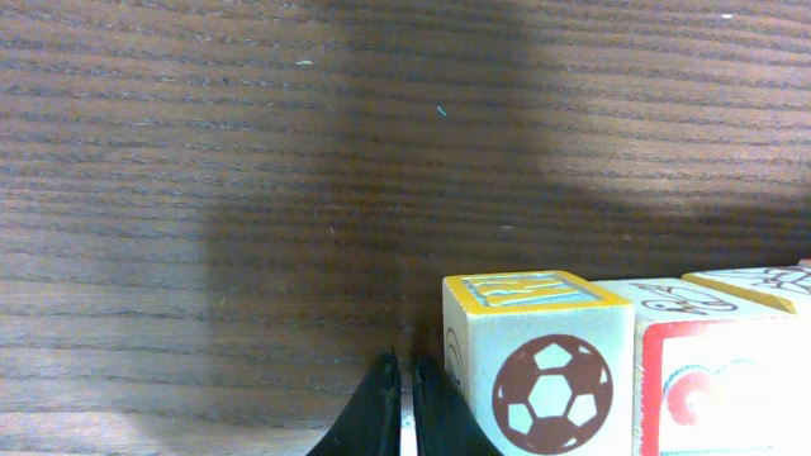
pre-approach fingertip alignment for the ball block at (776, 286) (m) = 0.08 right, then 0.02 up
